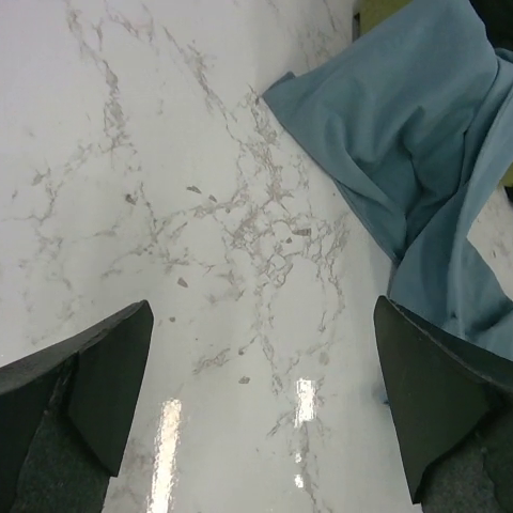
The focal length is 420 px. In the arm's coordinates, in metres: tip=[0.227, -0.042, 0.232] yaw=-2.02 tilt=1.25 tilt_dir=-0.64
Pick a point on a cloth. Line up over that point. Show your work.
Cloth: pixel (417, 118)
Where the gripper would land: (128, 360)
Offset right in the picture ≈ 0.249 m
Offset up in the picture ≈ 0.248 m
Picture right, in the arm's axes = (cos(yaw), sin(yaw)) = (cos(-2.02), sin(-2.02)) = (-0.434, -0.901)
Picture up, in the arm's axes = (-sin(yaw), cos(yaw)) = (0.901, -0.434)
Move = offset right × picture right + offset up × picture up = 0.249 × (-0.434, -0.901) + 0.248 × (0.901, -0.434) = (0.115, -0.332) m
New position = tip + move = (0.227, -0.042) + (0.115, -0.332) = (0.342, -0.374) m
Distance to move = √(0.115² + (-0.332)²) = 0.351 m
Lined up already (within 0.02 m)? 0.351 ≥ 0.02, so no
